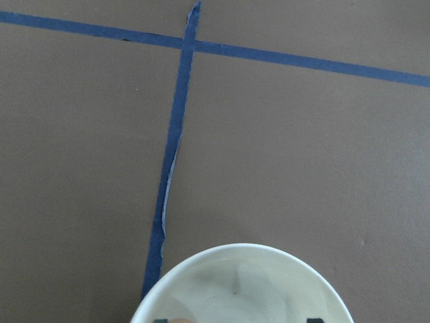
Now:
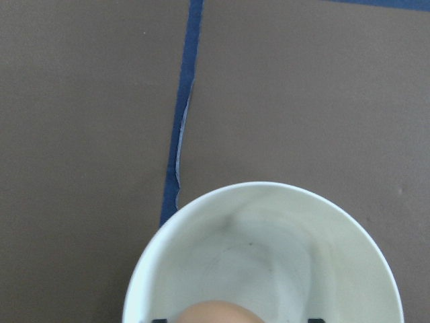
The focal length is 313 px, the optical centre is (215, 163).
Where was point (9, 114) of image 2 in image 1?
[2, 162]
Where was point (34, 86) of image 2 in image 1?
[28, 136]
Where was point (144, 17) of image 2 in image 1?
[137, 74]
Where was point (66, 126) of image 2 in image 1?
[59, 175]
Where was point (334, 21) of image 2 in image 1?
[308, 86]
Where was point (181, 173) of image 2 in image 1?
[166, 224]
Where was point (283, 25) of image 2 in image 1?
[263, 88]
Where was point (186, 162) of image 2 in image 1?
[172, 213]
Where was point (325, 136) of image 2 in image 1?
[298, 191]
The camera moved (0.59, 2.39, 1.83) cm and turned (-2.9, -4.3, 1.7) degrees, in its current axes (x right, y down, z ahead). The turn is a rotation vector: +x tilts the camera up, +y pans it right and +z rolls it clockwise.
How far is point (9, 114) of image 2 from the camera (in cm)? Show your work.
In image 1: (2, 162)
Lens distortion: small
Without the rotation = (2, 162) rotated by (2.9, 4.3, -1.7) degrees = (34, 152)
Shift in y = 152 − 114 = 38 px
Pixels from centre = 152 − 163 = -11 px
Depth = (focal length × move down − pixels from centre × move ahead) / shift = (313 × 2.39 − (-11) × 1.83) / 38 = (748.07 − (-20.13)) / 38 = 768.2 / 38 = 20.2 cm
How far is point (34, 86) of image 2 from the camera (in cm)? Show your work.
In image 1: (28, 136)
Lens distortion: small
Without the rotation = (28, 136) rotated by (2.9, 4.3, -1.7) degrees = (57, 126)
Shift in y = 126 − 86 = 40 px
Pixels from centre = 126 − 163 = -37 px
Depth = (focal length × move down − pixels from centre × move ahead) / shift = (313 × 2.39 − (-37) × 1.83) / 40 = (748.07 − (-67.71)) / 40 = 815.78 / 40 = 20.4 cm
